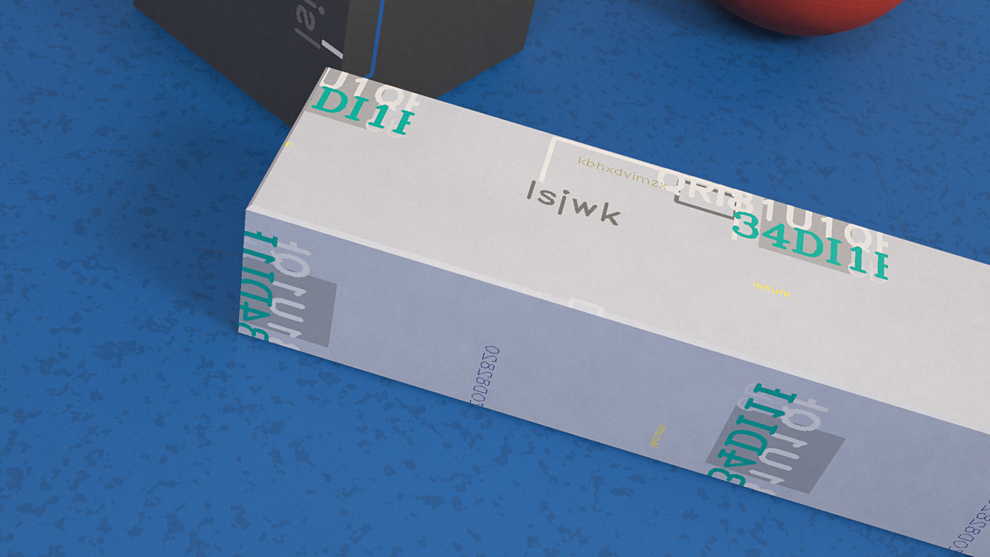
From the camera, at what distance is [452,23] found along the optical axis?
30.6 cm

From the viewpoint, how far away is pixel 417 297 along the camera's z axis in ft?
0.783

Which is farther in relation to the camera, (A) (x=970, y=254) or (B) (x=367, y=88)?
(A) (x=970, y=254)

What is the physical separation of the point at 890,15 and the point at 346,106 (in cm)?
21.2

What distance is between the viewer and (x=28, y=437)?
23.3 centimetres

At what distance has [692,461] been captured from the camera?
0.254 meters

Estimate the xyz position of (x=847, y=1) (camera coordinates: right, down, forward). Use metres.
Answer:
(0.096, -0.075, 0.340)

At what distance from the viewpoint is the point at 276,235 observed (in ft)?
0.773

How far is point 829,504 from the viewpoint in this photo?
9.97 inches

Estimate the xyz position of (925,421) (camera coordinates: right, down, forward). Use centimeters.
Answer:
(7.9, 2.6, 23.1)

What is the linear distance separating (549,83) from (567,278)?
4.52 inches

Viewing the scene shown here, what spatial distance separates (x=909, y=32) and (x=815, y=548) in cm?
20.2

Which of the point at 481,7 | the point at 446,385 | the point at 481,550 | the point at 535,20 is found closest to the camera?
the point at 481,550

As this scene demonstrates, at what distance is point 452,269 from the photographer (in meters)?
0.232

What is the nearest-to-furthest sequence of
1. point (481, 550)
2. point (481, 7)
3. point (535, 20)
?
point (481, 550)
point (481, 7)
point (535, 20)

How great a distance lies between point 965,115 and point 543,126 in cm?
13.1

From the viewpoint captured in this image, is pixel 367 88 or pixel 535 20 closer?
pixel 367 88

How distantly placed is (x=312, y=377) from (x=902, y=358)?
0.379 ft

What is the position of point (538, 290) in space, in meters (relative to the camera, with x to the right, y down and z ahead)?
(0.008, 0.002, 0.231)

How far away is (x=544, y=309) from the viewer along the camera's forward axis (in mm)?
233

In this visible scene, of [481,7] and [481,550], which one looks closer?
[481,550]

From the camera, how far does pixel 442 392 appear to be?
25.7 cm

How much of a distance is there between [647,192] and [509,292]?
0.139 feet
